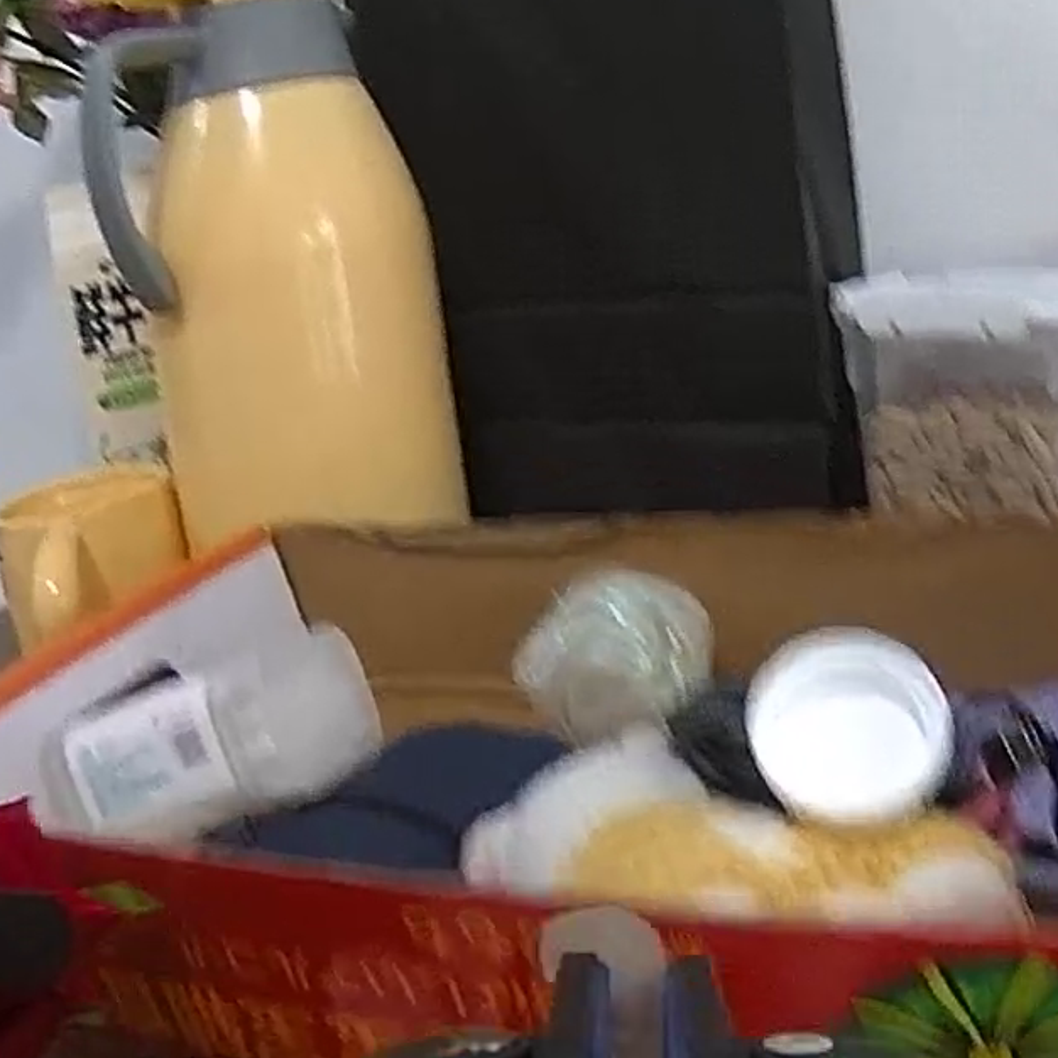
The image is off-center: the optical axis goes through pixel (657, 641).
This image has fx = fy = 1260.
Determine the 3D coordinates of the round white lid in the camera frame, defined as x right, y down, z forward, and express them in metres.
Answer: [0.043, 0.006, 0.257]
